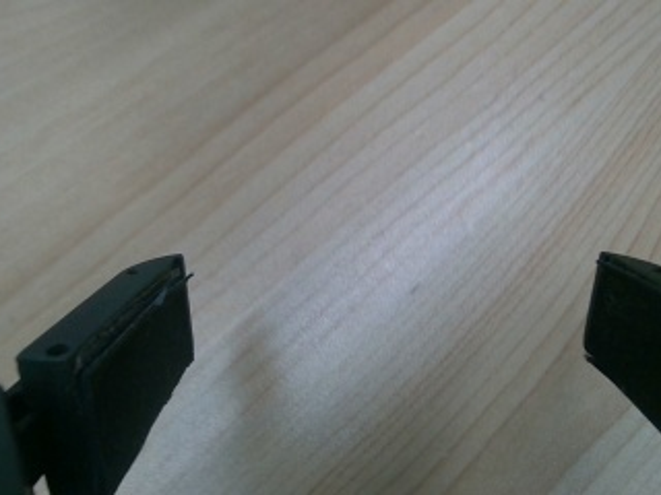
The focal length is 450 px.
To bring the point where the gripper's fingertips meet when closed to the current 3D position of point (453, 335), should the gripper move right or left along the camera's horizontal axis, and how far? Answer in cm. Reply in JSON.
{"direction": "right", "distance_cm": 2.2}

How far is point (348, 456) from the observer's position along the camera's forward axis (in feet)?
0.380

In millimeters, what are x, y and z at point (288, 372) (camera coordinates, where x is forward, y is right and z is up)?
(124, -12, -34)

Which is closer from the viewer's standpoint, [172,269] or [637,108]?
[172,269]

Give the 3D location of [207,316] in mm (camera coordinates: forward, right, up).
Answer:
(131, -36, -20)

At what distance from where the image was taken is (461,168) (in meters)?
0.142

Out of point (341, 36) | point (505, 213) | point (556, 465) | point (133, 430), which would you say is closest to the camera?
point (133, 430)

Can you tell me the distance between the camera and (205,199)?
144 millimetres

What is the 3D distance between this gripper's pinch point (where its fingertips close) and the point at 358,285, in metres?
0.019

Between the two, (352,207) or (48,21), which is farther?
(48,21)

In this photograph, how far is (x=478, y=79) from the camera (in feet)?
0.500

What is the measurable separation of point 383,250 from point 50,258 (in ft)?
0.337

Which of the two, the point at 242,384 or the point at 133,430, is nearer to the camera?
the point at 133,430

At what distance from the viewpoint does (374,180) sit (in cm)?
14.2

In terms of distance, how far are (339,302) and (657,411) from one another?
7.7cm

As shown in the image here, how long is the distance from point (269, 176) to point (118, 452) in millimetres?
95

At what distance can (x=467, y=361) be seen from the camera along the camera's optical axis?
12.2 cm

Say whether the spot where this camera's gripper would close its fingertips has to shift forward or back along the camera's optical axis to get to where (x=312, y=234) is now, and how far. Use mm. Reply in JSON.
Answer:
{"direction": "forward", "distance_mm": 24}

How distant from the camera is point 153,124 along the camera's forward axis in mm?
154

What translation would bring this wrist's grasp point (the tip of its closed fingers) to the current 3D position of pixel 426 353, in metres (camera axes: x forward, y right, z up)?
(0.010, 0.015, -0.022)

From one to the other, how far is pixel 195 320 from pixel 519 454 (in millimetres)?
95

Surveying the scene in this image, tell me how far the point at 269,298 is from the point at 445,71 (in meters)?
0.098

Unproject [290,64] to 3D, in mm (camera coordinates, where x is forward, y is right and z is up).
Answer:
(159, -14, 65)

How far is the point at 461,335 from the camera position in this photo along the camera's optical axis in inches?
4.90

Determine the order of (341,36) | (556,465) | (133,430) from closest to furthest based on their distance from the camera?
(133,430) → (556,465) → (341,36)

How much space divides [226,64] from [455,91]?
81mm

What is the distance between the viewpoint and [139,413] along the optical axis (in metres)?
0.073
